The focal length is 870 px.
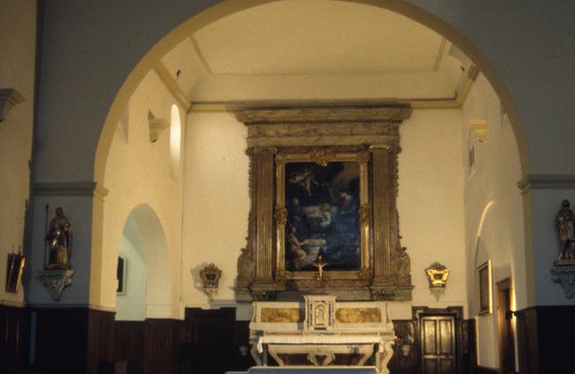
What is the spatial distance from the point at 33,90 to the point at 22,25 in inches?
33.0

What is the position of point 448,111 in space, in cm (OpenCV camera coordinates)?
(364, -170, 1962)

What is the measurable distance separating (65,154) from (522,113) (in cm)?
580

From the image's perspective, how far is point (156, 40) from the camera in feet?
37.2

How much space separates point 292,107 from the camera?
1966cm

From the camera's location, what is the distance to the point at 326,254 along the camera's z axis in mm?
19186

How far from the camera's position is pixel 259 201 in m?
19.4

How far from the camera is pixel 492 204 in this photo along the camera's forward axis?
15684mm

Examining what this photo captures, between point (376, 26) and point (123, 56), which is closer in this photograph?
point (123, 56)

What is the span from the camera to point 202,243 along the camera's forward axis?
1947 centimetres

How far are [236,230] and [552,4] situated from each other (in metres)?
10.1

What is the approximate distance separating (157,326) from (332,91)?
6492 millimetres

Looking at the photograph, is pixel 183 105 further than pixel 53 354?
Yes

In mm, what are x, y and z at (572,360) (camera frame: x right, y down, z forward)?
(3345, 2033, 10121)

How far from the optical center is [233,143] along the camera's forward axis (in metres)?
19.9

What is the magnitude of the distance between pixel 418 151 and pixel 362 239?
240cm

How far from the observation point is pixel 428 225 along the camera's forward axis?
63.5 feet

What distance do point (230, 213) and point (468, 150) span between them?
544 centimetres

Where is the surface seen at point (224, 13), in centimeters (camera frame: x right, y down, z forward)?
(-84, -231, 1166)

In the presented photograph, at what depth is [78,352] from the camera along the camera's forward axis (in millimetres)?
10627

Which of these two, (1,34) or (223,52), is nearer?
(1,34)
